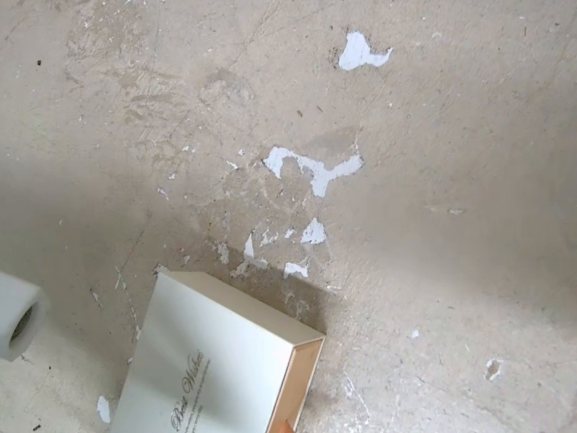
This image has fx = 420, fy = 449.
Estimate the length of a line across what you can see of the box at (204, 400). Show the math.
Real size ≈ 9.8 cm
Opposite edges: (127, 374), (292, 431)
Size in the image = √((292 − 127)² + (431 − 374)²) = 175 px
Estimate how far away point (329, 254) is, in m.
0.230
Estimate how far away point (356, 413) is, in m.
0.215
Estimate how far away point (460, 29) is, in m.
0.214
